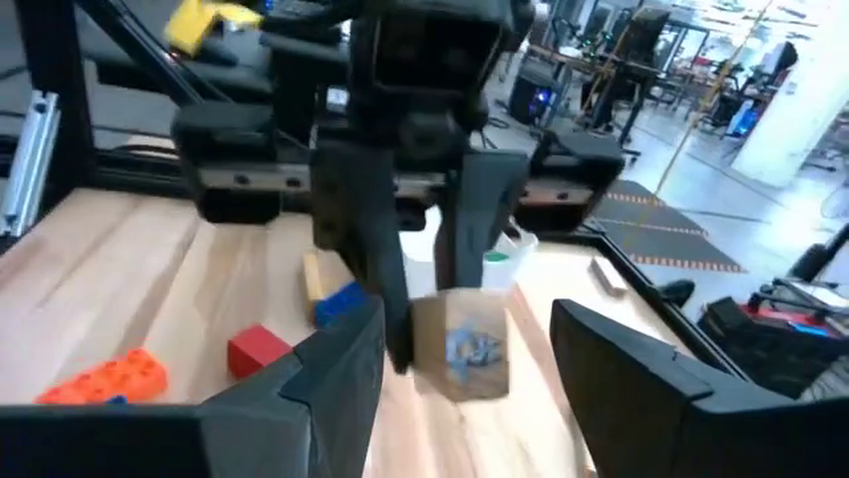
Are you pointing at the tan wooden block at x=460, y=363 closely enough that the miss is under 10 millimetres? Nope
How far above or below the gripper's pointing line does the red block at x=255, y=347 sit in the in-hand camera? 134 millimetres down
How far in front of the end effector tip, along its axis, is the tan wooden block at x=460, y=363? 12 millimetres
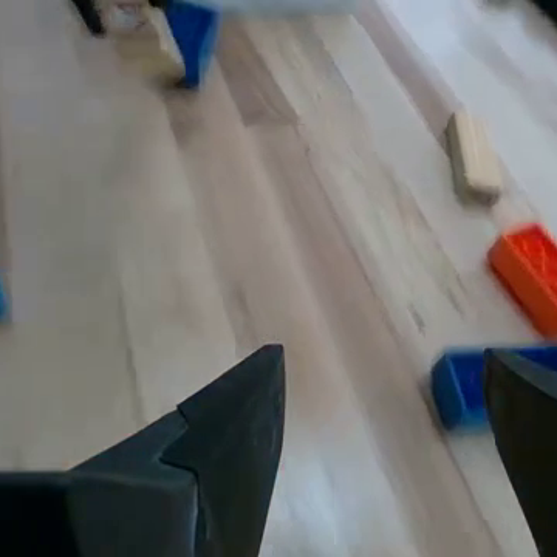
How far in front of the end effector tip, along its axis, is the small orange block at x=553, y=291? 154 millimetres
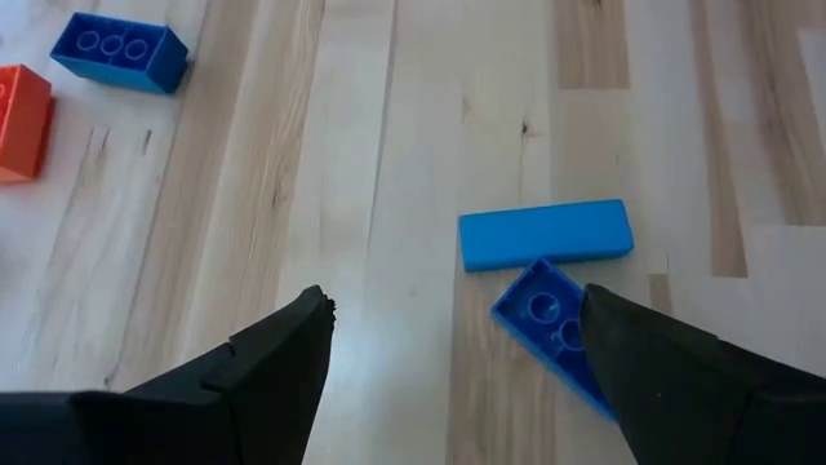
How far in front of the end effector tip, along its axis, is the studded blue brick at x=127, y=53? 158 millimetres
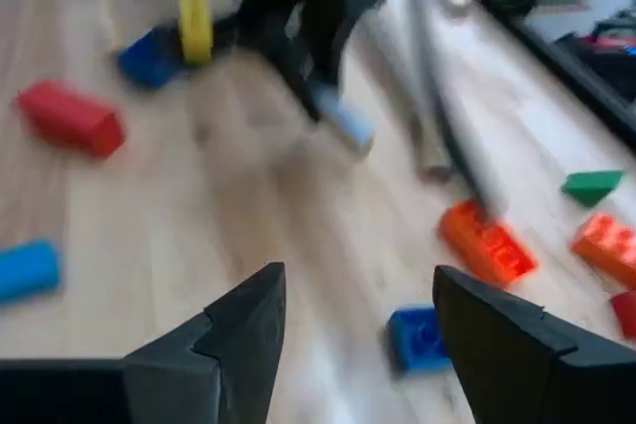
How far in front of the end effector tip, along its axis, is the red block at x=68, y=118? 160 millimetres
